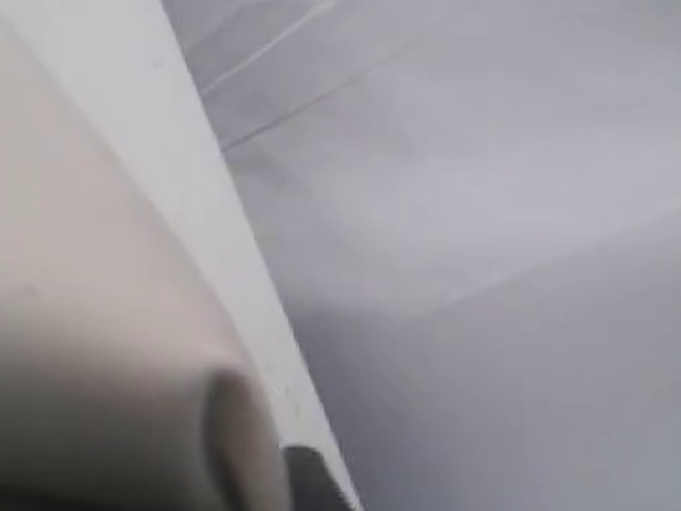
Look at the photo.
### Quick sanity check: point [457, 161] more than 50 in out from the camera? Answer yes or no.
No.

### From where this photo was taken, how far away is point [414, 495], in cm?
67.5 cm.

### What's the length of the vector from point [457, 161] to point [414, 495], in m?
It's about 0.241 m.

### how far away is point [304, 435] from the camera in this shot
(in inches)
The camera is 23.1 in from point [304, 435].

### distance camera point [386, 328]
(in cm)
Around 67.1 cm.

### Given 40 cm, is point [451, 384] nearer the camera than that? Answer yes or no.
No.

